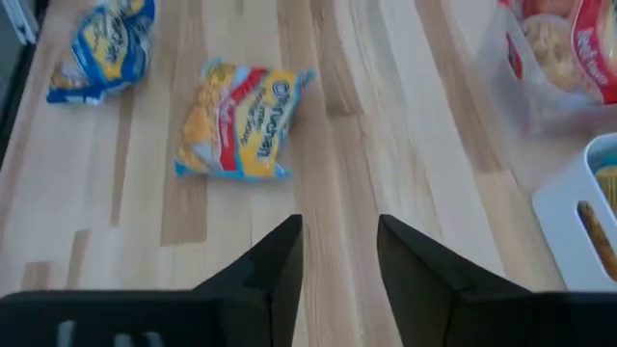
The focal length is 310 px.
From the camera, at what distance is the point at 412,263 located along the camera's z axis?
0.076 metres

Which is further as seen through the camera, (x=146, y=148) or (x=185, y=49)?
(x=185, y=49)

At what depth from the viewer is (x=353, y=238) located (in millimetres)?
291

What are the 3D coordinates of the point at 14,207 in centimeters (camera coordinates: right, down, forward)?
(-31.0, 3.3, 32.5)

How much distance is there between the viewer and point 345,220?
298mm

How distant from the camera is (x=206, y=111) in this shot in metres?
0.308

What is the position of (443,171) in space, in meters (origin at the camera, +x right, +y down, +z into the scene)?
(0.132, -0.005, 0.311)

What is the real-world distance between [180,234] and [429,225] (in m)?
0.237

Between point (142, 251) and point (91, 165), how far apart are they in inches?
4.76

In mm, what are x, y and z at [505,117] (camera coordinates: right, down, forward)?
(206, -62, 329)

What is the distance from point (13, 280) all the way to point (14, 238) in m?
0.042

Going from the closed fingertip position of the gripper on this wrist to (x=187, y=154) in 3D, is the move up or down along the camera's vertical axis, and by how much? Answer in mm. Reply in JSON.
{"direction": "up", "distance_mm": 39}

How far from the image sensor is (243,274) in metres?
0.065

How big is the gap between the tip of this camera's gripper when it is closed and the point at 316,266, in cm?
18.6

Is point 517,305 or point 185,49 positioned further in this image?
point 185,49

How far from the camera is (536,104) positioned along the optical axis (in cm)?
30.3

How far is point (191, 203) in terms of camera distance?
315 millimetres

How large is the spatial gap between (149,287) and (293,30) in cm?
33.3

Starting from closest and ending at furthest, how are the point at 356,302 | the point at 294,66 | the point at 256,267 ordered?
the point at 256,267 → the point at 356,302 → the point at 294,66

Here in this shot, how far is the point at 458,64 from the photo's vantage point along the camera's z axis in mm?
360

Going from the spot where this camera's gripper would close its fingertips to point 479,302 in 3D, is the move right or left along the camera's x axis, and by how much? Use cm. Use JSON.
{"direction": "right", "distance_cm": 1.7}

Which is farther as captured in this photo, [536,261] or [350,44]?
[350,44]

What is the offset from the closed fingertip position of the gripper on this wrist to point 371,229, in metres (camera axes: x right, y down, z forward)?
(0.046, 0.032, 0.184)

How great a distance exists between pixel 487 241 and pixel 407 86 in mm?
183

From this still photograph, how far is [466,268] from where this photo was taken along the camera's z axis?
0.219ft

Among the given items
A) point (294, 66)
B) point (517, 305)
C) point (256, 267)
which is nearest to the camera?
point (517, 305)

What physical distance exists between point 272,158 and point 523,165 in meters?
0.246
